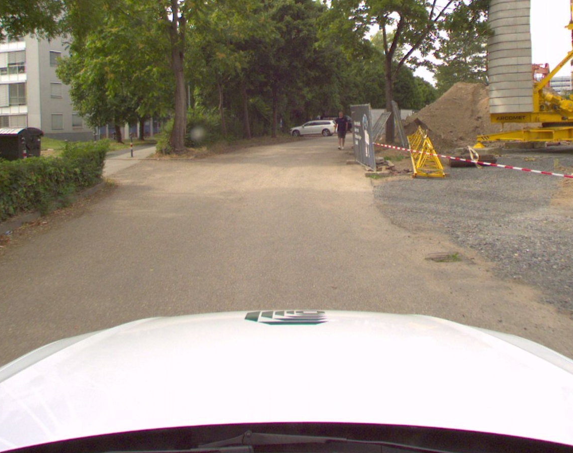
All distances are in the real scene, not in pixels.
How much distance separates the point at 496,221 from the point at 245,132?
1116 inches

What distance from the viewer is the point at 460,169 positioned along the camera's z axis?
1475cm

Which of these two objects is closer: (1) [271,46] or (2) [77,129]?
(1) [271,46]

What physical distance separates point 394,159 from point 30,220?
12.5 metres

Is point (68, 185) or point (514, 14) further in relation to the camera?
point (514, 14)

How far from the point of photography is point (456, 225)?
7.59 meters

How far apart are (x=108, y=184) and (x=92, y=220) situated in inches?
172

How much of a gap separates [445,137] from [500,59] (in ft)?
27.4

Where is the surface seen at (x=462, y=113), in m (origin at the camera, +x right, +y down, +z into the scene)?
(11.18, -7.06, 30.45)

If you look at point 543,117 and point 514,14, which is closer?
point 514,14

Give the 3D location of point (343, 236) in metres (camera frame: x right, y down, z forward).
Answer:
(0.77, 0.10, 6.75)

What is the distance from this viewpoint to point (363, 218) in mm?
7872

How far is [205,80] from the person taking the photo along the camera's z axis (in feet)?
69.1

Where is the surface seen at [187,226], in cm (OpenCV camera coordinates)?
(-146, -2, 737)

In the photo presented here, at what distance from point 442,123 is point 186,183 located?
21.9 metres

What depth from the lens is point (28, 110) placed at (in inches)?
1783

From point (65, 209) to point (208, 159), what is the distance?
10.9m

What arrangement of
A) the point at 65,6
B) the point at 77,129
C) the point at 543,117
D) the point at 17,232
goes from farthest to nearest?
the point at 77,129 > the point at 543,117 > the point at 65,6 > the point at 17,232

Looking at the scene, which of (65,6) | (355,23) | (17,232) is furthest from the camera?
(355,23)

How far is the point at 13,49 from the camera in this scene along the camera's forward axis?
1749 inches

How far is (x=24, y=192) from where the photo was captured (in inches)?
300

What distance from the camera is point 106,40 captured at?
17.9 metres

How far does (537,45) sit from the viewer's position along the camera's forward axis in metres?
17.5
